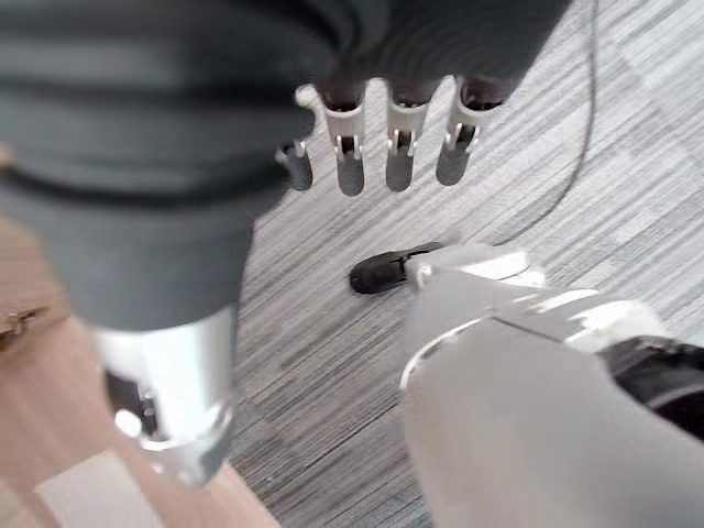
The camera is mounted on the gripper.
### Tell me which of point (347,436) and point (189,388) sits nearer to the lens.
point (189,388)

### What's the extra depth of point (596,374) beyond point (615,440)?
approximately 2.2 cm

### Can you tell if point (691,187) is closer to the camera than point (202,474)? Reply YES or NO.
NO

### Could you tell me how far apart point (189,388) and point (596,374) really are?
approximately 12.8 cm

